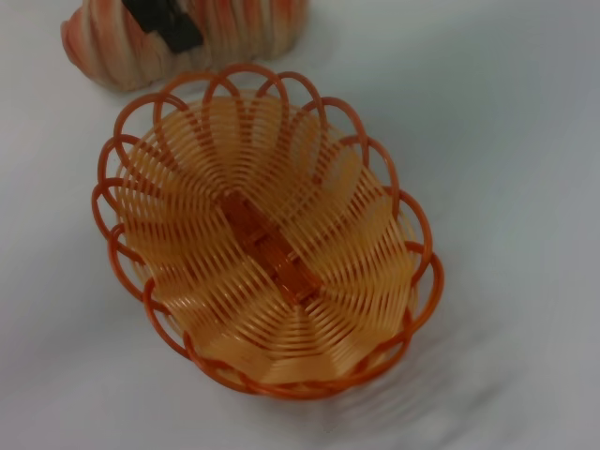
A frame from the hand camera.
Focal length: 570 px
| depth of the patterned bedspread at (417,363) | Not visible. |
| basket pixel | (268,234) |
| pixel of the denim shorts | No denim shorts visible. |
